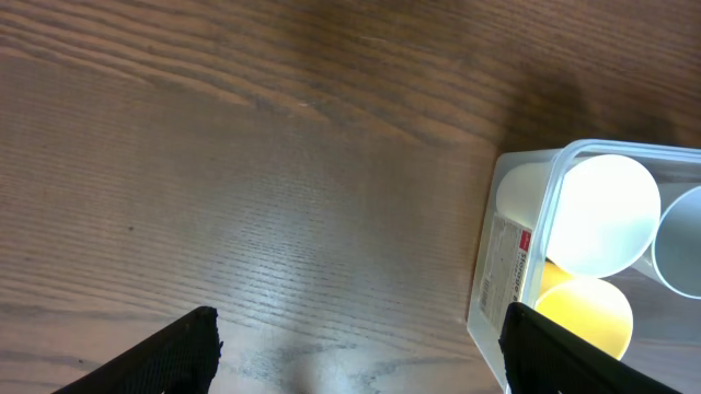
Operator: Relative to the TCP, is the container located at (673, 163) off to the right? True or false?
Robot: True.
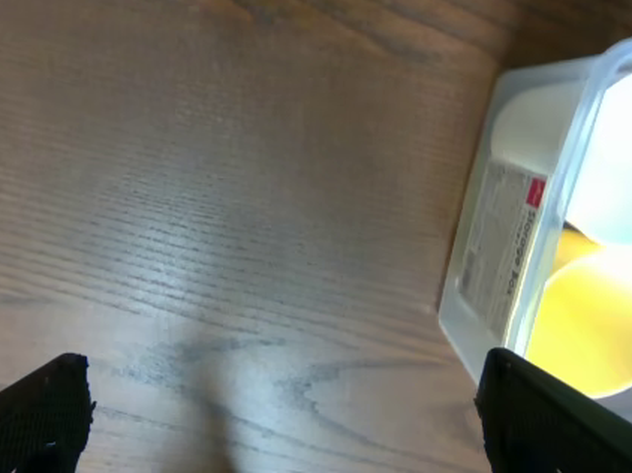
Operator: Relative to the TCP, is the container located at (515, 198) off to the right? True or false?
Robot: True.
